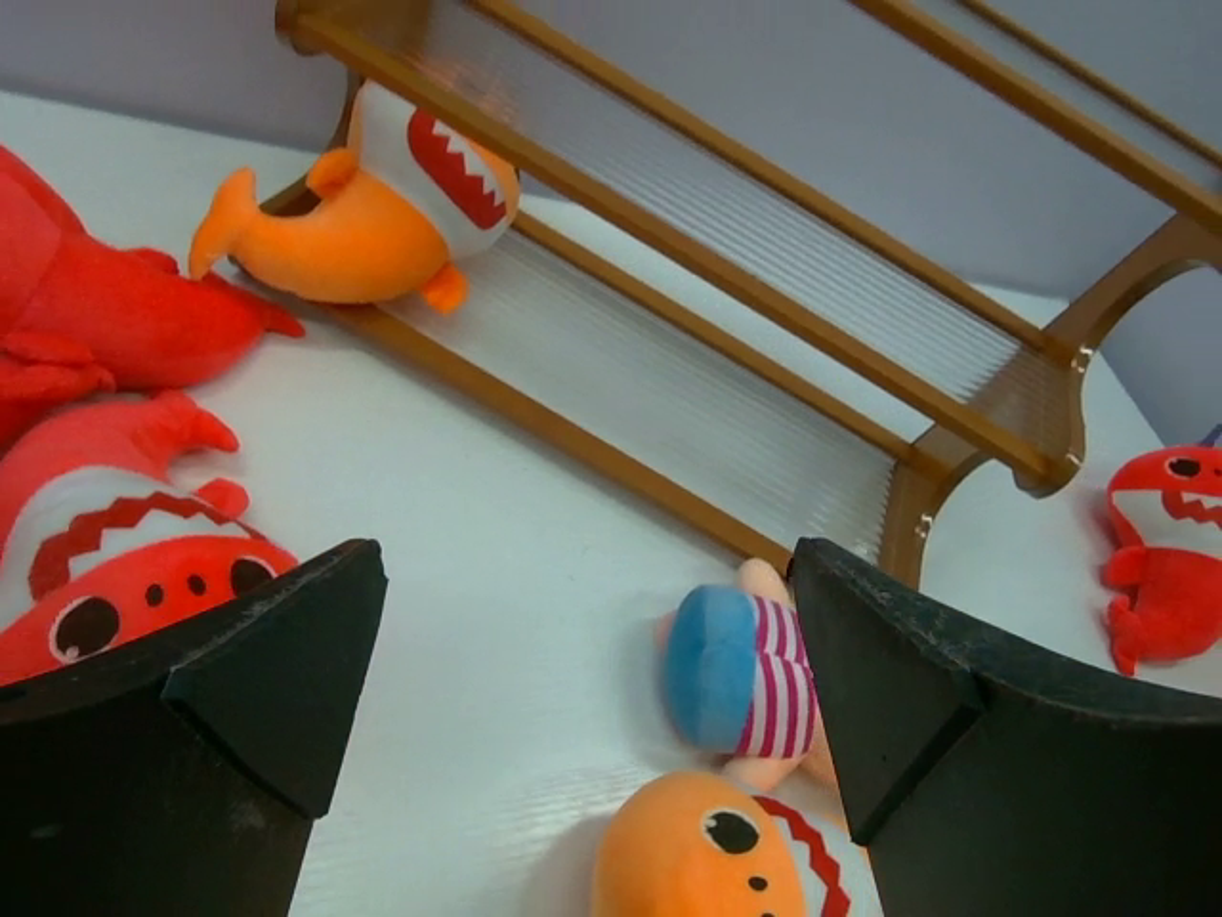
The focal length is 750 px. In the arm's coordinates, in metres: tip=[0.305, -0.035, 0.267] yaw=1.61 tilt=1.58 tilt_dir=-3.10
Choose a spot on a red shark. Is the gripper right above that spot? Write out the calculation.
Red shark: at (134, 575)
Where the gripper would land: (412, 845)
Gap right in the picture ≈ -0.120 m
Gap up in the picture ≈ 0.053 m
Picture right, in the arm's axes = (cos(yaw), sin(yaw)) = (cos(1.61), sin(1.61)) = (-0.039, 0.999)
Picture up, in the arm's axes = (-sin(yaw), cos(yaw)) = (-0.999, -0.039)
Move = gap right × picture right + gap up × picture up = -0.120 × (-0.039, 0.999) + 0.053 × (-0.999, -0.039) = (-0.048, -0.122) m
New position = tip + move = (0.305, -0.035) + (-0.048, -0.122) = (0.257, -0.157) m
Distance to move = √((-0.048)² + (-0.122)²) = 0.131 m
Lined up (within 0.02 m)? 0.131 ≥ 0.02, so no
